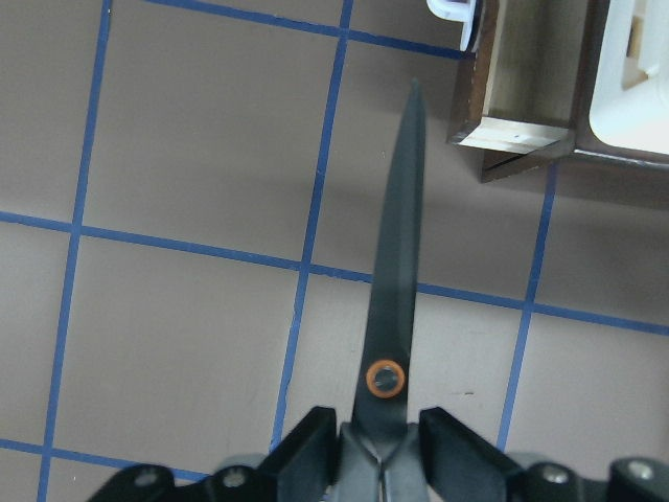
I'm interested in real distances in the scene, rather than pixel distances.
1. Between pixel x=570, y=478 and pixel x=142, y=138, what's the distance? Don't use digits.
Forty-nine centimetres
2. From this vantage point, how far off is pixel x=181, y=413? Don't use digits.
Fifty-one centimetres
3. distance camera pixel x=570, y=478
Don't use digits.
Ten centimetres
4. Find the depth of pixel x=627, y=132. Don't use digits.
Twenty-eight centimetres
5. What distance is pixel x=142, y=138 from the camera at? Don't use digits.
Fifty centimetres
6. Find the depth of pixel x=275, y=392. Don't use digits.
Fifty-one centimetres
